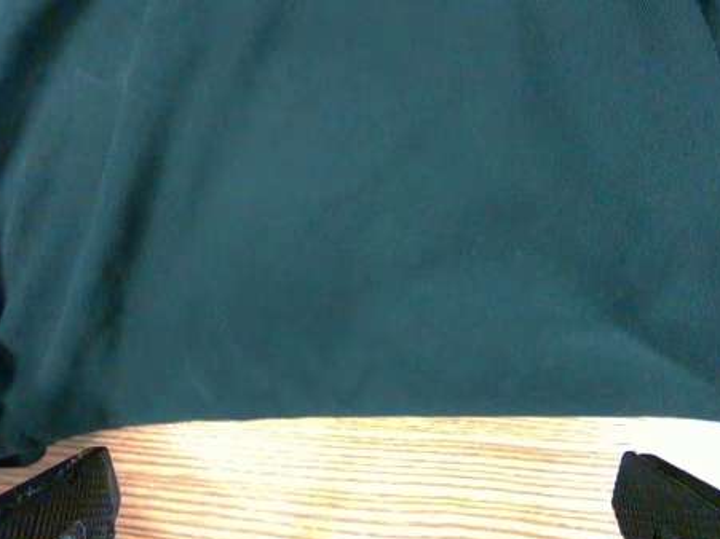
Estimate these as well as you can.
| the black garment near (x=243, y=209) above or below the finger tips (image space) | above |
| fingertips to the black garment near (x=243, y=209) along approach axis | 17.0 cm |
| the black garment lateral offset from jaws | 6.6 cm to the left |
